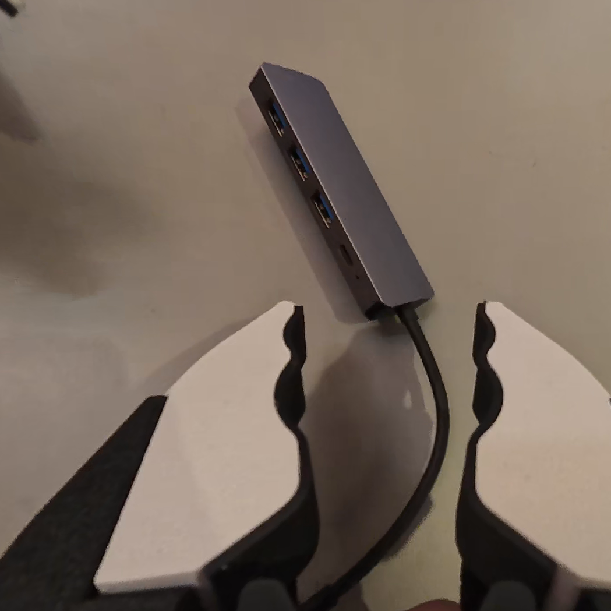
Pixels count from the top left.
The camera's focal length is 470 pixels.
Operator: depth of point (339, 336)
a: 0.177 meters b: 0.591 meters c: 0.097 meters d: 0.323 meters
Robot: a: 0.177 meters
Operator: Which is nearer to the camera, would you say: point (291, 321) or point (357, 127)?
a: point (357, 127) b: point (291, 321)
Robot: b: point (291, 321)
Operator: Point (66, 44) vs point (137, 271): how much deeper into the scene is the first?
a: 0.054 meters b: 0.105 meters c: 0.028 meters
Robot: c: 0.028 meters
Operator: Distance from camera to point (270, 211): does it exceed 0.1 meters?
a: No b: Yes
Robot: b: Yes
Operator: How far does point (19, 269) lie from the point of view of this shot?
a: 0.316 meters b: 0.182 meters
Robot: b: 0.182 meters
